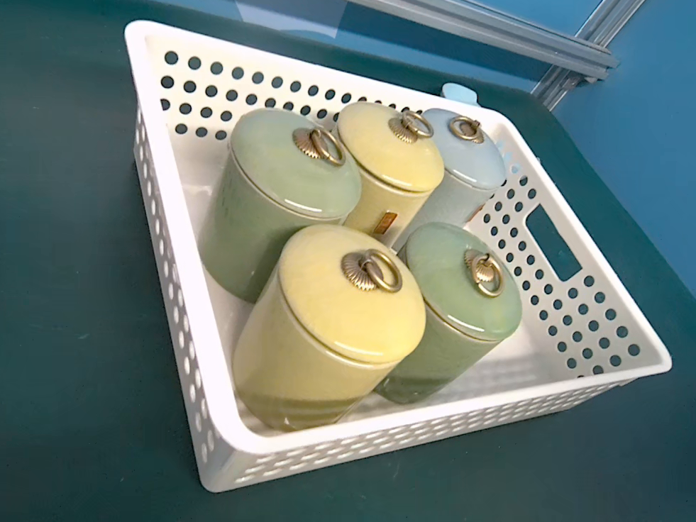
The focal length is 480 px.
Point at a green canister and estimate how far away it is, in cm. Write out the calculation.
Location: (473, 310)
Opposite edges: (442, 386), (469, 234)
Size in pixels = √((469 - 442)² + (386 - 234)²) = 154 px
Physical size ≈ 8.5 cm
Depth = focal length · physical size / size in pixels = 480 · 8.5 / 154 = 26.5 cm
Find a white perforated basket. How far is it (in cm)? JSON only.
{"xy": [203, 79], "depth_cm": 31.3}
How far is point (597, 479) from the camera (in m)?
0.355
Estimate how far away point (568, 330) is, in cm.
39.1
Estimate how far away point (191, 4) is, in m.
0.466
